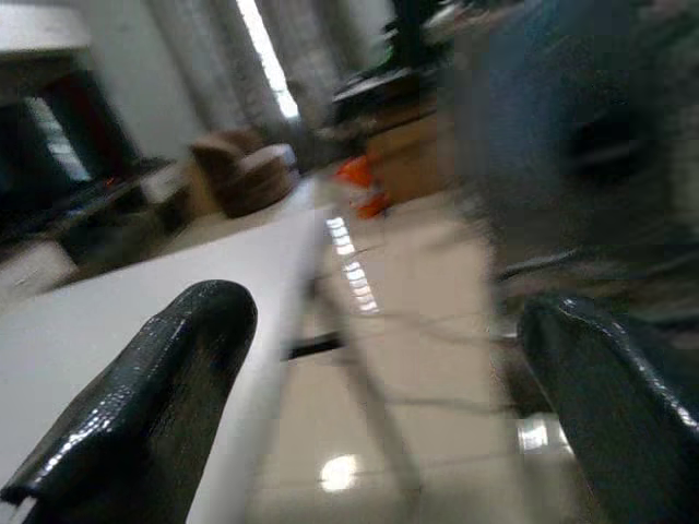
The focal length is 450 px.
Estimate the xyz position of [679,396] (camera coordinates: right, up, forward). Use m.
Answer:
(0.045, -0.019, 0.062)

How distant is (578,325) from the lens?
0.259 ft

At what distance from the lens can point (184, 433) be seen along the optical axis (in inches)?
2.73

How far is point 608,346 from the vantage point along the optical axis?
73 mm

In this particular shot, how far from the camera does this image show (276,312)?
50.2cm

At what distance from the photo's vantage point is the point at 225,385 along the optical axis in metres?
0.088

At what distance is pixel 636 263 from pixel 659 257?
4.0 centimetres

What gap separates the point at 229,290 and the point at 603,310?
6.8 centimetres

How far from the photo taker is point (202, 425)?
0.247ft

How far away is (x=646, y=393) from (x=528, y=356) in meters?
0.033

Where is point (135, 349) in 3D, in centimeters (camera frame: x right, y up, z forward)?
(-3.3, -1.4, 6.8)

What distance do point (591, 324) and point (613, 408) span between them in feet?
0.045

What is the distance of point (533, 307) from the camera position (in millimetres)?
96

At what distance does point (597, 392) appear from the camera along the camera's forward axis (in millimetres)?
77

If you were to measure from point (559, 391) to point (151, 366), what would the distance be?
0.075 metres

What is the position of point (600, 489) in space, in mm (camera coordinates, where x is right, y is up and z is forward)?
(42, -39, 75)

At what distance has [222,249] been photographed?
79.0 cm
